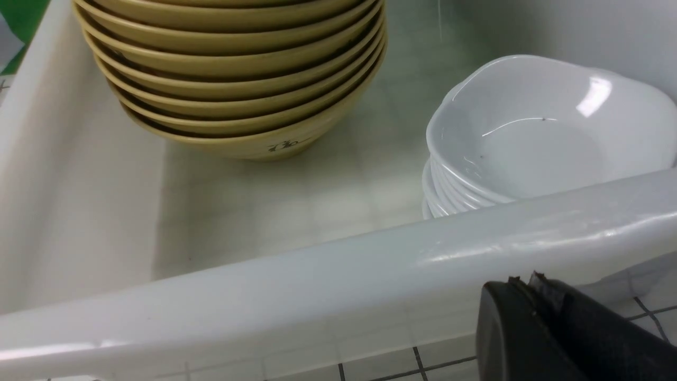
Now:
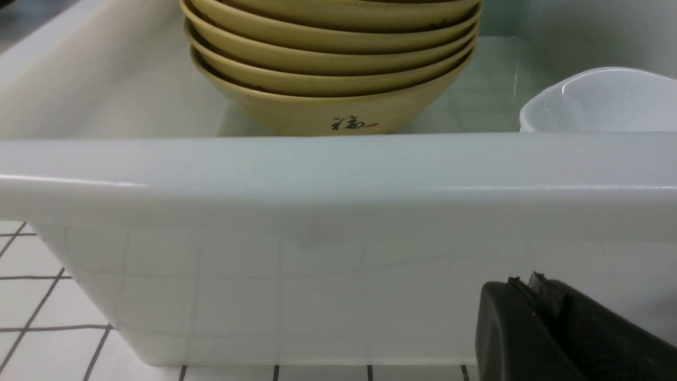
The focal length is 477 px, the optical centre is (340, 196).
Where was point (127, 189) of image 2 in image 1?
[109, 347]
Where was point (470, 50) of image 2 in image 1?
[381, 49]
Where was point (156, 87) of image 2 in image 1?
[99, 152]
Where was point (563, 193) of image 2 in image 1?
[432, 285]
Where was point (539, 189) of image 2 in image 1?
[415, 286]
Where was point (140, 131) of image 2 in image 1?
[97, 201]
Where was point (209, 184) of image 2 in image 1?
[170, 330]
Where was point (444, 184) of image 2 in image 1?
[346, 295]
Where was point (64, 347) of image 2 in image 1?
out of view
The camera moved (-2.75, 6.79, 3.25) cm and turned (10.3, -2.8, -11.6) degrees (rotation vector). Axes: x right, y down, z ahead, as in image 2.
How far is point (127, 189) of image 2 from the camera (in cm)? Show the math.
Same point in image 1: (109, 347)
Lens distortion: small
Corrected for the turn = (109, 347) rotated by (-10.3, 2.8, 11.6) degrees = (87, 391)
Parallax in y = 391 - 189 = 202 px
Pixels from centre = 391 - 196 = 195 px
Depth = (focal length × move down - pixels from centre × move ahead) / parallax = (477 × 6.79 - 195 × 3.25) / 202 = (3238.83 - 633.75) / 202 = 2605.08 / 202 = 12.9 cm
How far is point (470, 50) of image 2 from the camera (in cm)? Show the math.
Same point in image 1: (381, 49)
Lens distortion: small
Corrected for the turn = (381, 49) rotated by (-10.3, 2.8, 11.6) degrees = (422, 151)
Parallax in y = 151 - 50 = 101 px
Pixels from centre = 151 - 196 = -45 px
Depth = (focal length × move down - pixels from centre × move ahead) / parallax = (477 × 6.79 - (-45) × 3.25) / 101 = (3238.83 - (-146.25)) / 101 = 3385.08 / 101 = 33.5 cm
